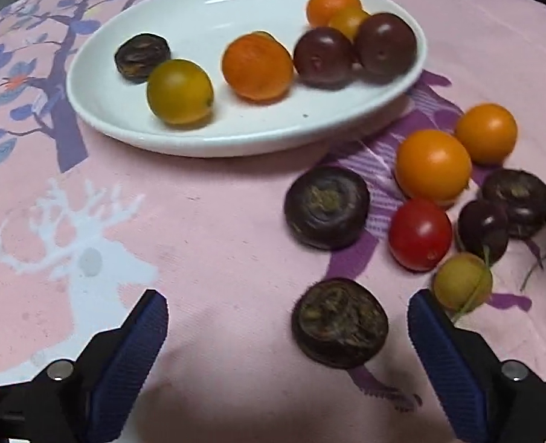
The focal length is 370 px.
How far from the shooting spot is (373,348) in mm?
129

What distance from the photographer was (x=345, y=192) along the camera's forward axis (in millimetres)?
156

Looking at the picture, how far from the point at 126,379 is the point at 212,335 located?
64 millimetres

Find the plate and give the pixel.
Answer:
(99,104)

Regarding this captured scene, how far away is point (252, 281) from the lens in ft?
0.53

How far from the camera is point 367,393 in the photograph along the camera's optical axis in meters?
0.13

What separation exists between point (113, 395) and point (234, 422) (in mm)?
64

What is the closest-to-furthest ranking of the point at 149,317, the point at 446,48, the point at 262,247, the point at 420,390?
the point at 149,317, the point at 420,390, the point at 262,247, the point at 446,48

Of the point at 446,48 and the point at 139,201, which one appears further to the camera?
the point at 446,48

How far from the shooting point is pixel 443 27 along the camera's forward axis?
286mm

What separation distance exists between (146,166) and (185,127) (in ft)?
0.11

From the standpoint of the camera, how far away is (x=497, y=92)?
23.0cm

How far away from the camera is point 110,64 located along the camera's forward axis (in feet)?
0.82

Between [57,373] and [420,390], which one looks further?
[420,390]

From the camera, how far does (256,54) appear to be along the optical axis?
197mm

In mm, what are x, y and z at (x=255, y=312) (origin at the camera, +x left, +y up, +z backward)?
(8, -38, -152)

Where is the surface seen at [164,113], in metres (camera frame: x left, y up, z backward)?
(0.060, 0.059, -0.193)

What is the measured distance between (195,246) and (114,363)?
0.311 ft

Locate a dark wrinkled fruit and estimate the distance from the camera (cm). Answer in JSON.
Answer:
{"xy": [339, 330], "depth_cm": 12.9}
